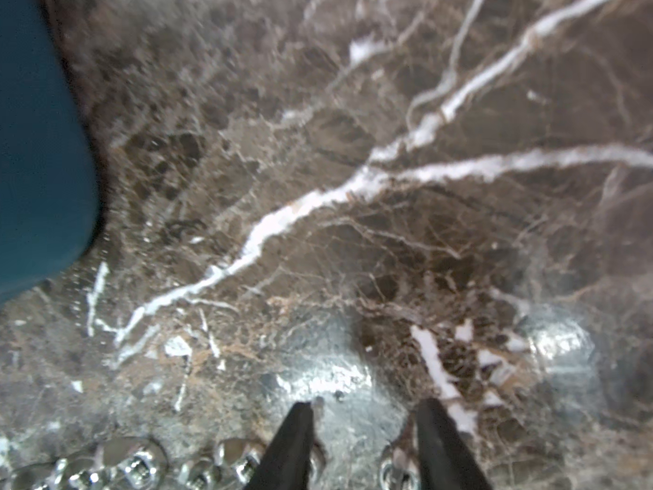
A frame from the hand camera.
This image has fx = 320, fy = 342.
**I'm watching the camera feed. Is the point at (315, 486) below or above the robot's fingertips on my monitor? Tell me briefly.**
The point at (315, 486) appears below the robot's fingertips in the frame.

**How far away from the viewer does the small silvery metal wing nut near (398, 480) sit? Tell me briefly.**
Close to 12cm.

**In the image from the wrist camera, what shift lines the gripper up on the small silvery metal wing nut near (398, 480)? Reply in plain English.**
1cm to the right and 4cm down to line up with the small silvery metal wing nut near (398, 480).

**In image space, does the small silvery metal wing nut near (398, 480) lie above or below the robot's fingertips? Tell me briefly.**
The small silvery metal wing nut near (398, 480) appears below the robot's fingertips in the 2D image.

